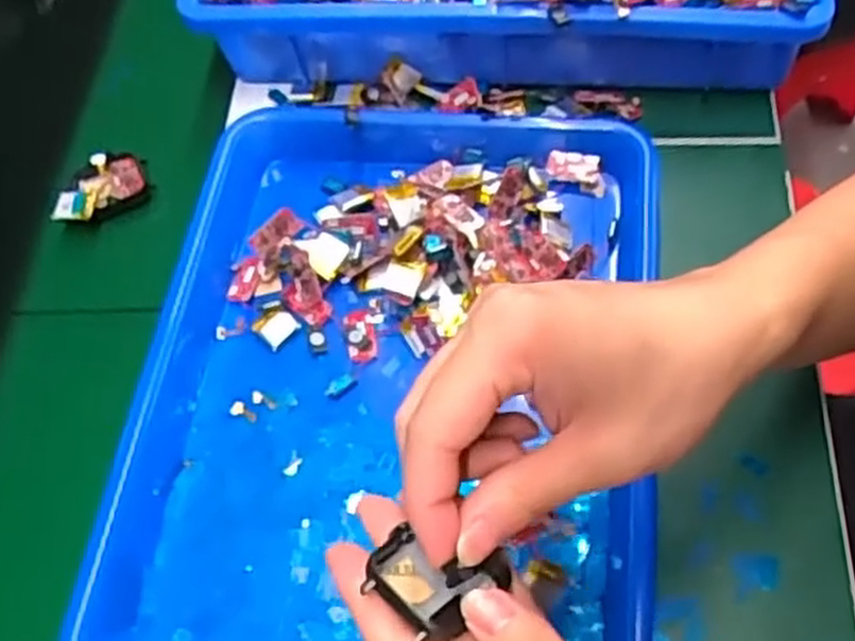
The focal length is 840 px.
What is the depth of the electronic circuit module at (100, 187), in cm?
50.4
